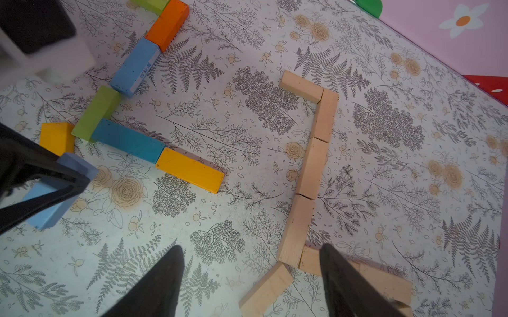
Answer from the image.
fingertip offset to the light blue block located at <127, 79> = 7 inches left, then 3 inches up, then 8 inches forward.
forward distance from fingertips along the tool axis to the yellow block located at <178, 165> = 6 inches.
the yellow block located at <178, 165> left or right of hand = Left.
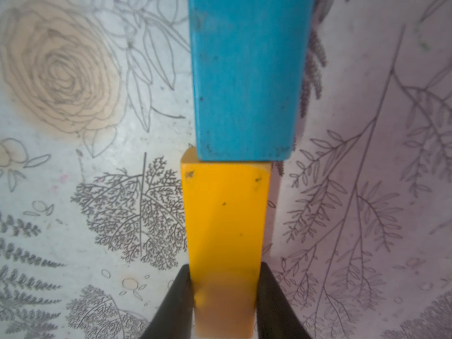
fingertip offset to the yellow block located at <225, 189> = 0 inches right, then 2 inches up, then 0 inches back.
